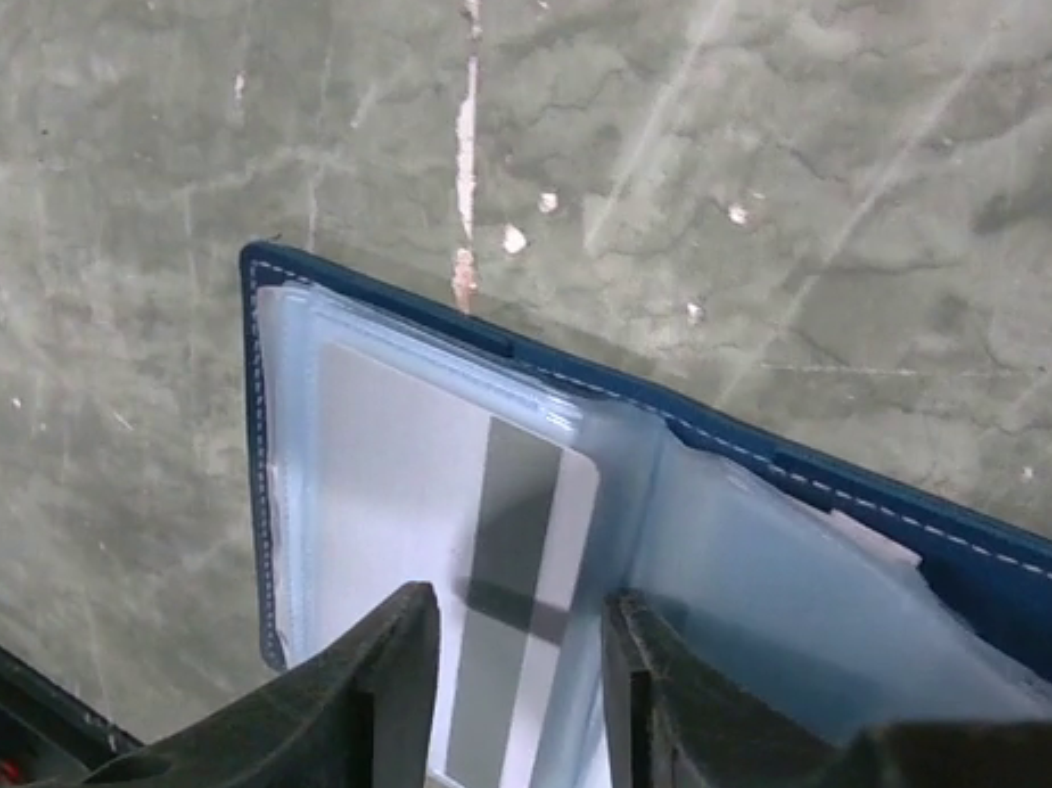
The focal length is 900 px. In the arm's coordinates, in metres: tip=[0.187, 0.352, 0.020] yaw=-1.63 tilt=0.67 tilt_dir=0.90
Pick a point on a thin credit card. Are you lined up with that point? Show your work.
Thin credit card: at (442, 493)
Where the gripper would land if it went straight down: (535, 598)
Error right in the picture ≈ -0.018 m
Error up in the picture ≈ 0.015 m
Picture right, in the arm's axes = (cos(yaw), sin(yaw)) = (cos(-1.63), sin(-1.63)) = (-0.059, -0.998)
Picture up, in the arm's axes = (-sin(yaw), cos(yaw)) = (0.998, -0.059)
Move = error right × picture right + error up × picture up = -0.018 × (-0.059, -0.998) + 0.015 × (0.998, -0.059) = (0.016, 0.017) m
New position = tip + move = (0.187, 0.352) + (0.016, 0.017) = (0.203, 0.369) m
Length of the move = √(0.016² + 0.017²) = 0.023 m
Lined up (within 0.02 m)? 0.023 ≥ 0.02, so no
